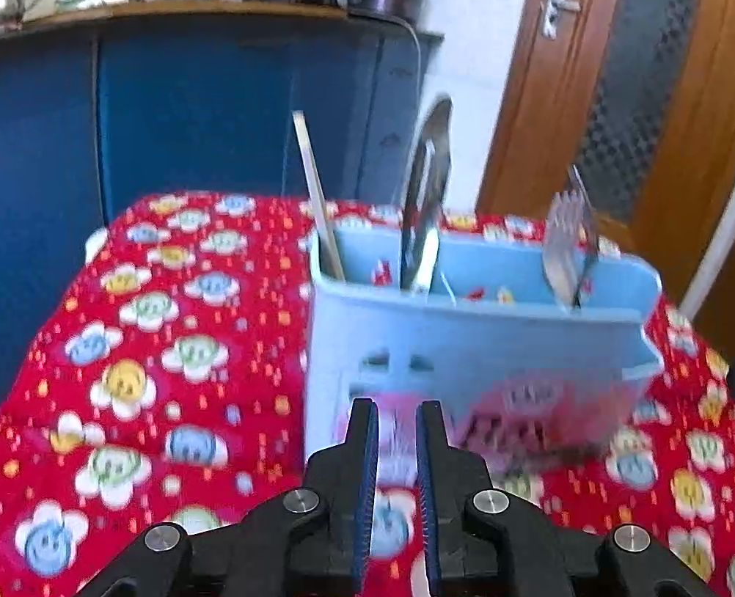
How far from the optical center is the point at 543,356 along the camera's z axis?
181mm

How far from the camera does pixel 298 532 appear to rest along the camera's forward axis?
0.07 metres

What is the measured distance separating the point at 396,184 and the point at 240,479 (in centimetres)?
153.7

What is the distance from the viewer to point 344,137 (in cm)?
118.0

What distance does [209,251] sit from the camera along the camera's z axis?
0.37 meters

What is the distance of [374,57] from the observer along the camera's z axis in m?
1.12

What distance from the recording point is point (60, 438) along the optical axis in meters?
0.20

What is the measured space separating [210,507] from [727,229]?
162.8 centimetres

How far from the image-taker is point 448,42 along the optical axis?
139.1cm

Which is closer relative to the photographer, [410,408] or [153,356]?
[410,408]

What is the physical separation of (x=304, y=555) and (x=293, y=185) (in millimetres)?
1055

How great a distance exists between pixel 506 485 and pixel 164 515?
0.17m

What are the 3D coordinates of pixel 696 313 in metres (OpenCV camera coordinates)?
(1.152, 0.055, 1.291)

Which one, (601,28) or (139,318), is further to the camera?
(601,28)

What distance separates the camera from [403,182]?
169.8 cm

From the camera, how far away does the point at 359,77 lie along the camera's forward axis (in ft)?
3.62

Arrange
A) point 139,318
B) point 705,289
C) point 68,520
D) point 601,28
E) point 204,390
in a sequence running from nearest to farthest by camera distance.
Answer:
point 68,520, point 204,390, point 139,318, point 601,28, point 705,289

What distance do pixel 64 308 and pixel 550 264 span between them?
32.0 cm

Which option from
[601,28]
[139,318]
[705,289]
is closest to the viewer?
[139,318]

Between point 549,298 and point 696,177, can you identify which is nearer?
point 549,298

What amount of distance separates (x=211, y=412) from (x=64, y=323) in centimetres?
13.0

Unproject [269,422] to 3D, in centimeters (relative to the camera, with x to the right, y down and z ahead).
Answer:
(-5.8, 7.2, 25.5)

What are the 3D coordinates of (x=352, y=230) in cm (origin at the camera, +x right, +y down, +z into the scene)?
(-0.7, -3.2, 21.1)
